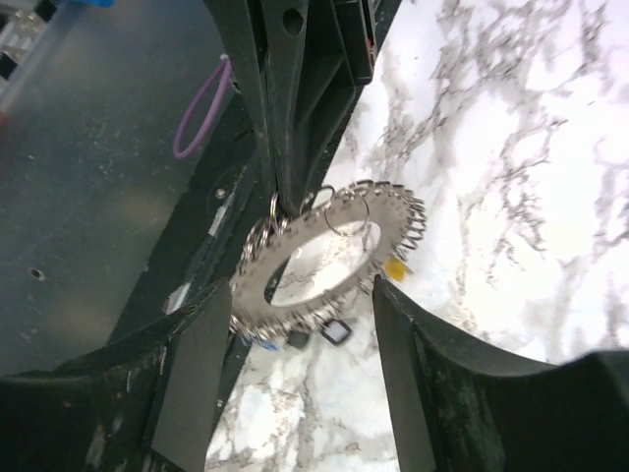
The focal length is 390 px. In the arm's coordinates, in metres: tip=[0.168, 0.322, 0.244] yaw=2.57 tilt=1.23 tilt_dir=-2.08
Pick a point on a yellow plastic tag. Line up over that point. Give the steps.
Yellow plastic tag: at (396, 269)
Going straight down, the gripper lands at: (353, 343)
Gap right in the image: about 0.045 m
Gap up in the image: about 0.067 m
Image right, in the arm's axes = (cos(yaw), sin(yaw)) = (cos(2.57), sin(2.57)) = (-0.841, 0.541)
Image up, in the arm's axes = (-sin(yaw), cos(yaw)) = (-0.541, -0.841)
Move = gap right * image right + gap up * image up = 0.045 * (-0.841, 0.541) + 0.067 * (-0.541, -0.841) = (-0.074, -0.032) m
New position = tip + move = (0.168, 0.322) + (-0.074, -0.032) = (0.094, 0.290) m
Length of the move = sqrt((-0.074)^2 + (-0.032)^2) = 0.081 m
Lined up before the move (within 0.02 m)? 0.081 >= 0.02, so no
